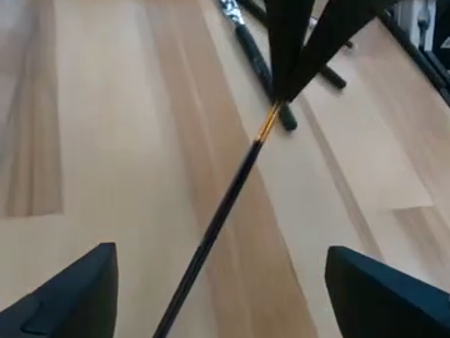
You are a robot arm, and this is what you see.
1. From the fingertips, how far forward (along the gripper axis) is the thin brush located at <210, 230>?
5.9 centimeters
